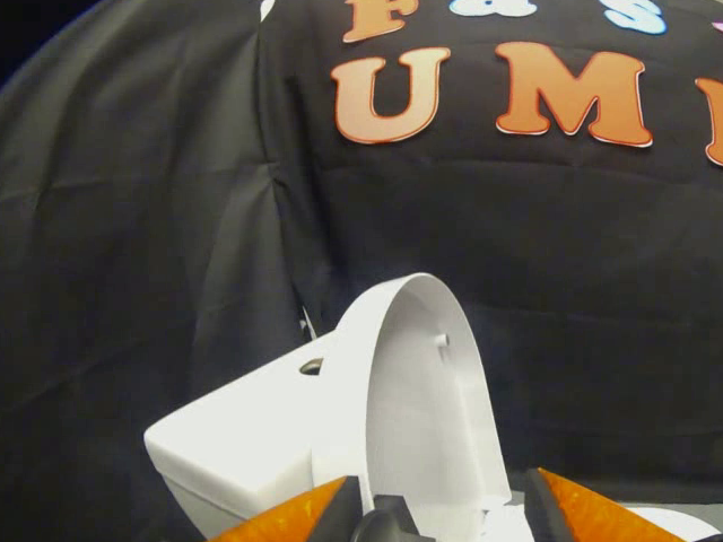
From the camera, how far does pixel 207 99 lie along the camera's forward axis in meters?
0.87

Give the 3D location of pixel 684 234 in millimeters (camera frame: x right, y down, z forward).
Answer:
(829, -160, 681)

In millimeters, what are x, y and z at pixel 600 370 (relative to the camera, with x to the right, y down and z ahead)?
(680, 317, 845)

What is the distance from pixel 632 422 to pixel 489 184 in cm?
95.4

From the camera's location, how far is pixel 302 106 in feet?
3.60

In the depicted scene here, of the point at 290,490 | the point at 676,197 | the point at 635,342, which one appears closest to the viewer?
the point at 290,490

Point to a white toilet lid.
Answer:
[421, 399]

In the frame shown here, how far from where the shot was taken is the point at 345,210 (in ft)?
3.66

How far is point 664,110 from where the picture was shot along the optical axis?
2.085ft

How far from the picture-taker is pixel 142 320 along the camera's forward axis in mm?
754

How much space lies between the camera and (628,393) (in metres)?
0.81

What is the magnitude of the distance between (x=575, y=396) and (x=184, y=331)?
1130 millimetres

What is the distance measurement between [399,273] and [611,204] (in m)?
0.65

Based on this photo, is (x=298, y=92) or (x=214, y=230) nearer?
(x=214, y=230)

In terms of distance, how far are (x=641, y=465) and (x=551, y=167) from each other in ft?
3.87

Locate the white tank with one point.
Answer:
(241,444)

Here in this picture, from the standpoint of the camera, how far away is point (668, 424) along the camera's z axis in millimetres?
741

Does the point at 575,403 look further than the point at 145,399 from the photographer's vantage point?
Yes

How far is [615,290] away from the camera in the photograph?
2.624 feet
